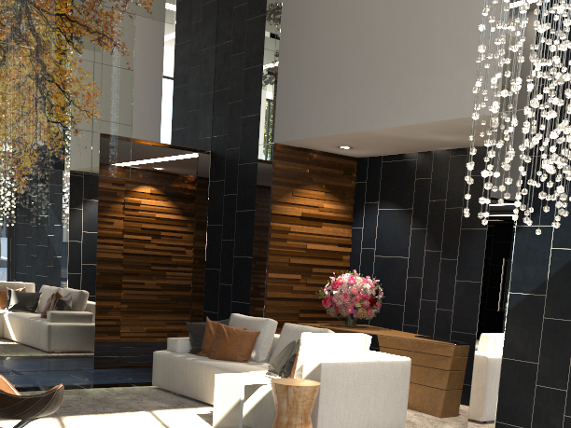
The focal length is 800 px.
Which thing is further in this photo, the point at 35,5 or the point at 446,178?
the point at 446,178

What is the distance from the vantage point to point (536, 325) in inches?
259

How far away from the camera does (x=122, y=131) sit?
9.04m

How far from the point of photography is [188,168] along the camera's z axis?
12936 millimetres

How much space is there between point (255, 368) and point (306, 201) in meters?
3.01

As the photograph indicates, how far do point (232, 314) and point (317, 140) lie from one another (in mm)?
2195

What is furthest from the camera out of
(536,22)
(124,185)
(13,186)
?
(124,185)

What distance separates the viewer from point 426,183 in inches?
374

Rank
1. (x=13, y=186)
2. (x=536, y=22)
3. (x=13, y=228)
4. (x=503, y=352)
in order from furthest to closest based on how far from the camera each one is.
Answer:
(x=13, y=228)
(x=13, y=186)
(x=503, y=352)
(x=536, y=22)

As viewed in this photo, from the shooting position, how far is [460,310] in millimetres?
8863

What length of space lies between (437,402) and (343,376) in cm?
185

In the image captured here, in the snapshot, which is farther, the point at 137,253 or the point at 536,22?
the point at 137,253

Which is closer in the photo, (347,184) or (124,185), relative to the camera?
(347,184)

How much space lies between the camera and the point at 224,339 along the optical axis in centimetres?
803

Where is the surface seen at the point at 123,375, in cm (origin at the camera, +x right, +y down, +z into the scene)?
(-192, 189, 938)

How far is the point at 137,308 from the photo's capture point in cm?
1331

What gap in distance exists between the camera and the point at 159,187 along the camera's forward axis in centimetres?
1363

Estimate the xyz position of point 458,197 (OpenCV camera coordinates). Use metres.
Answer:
(1.90, -0.17, 9.09)

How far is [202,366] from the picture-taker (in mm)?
7718

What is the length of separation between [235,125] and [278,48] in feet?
3.65

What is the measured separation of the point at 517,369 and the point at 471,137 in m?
2.27

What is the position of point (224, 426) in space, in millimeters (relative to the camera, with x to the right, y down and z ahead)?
(-510, 1741, 6489)

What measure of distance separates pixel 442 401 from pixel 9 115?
16.8 ft
